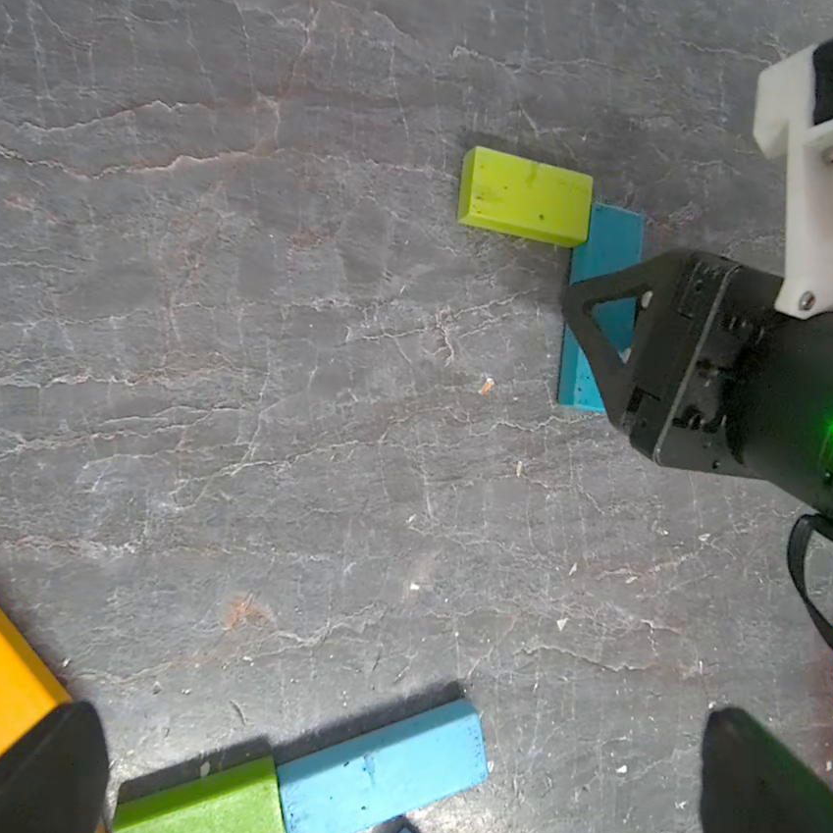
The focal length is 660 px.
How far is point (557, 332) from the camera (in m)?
0.31
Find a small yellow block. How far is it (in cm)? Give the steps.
Location: (521, 197)
Edge pixels: (518, 235), (534, 162)
Span in pixels = √((534 − 518)² + (235 − 162)²) = 75 px
Actual span ≈ 3.2 cm
Distance = focal length × actual span / span in pixels = 660 × 3.2 / 75 = 28.2 cm
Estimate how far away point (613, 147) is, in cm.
32.6
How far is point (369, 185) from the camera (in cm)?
28.9
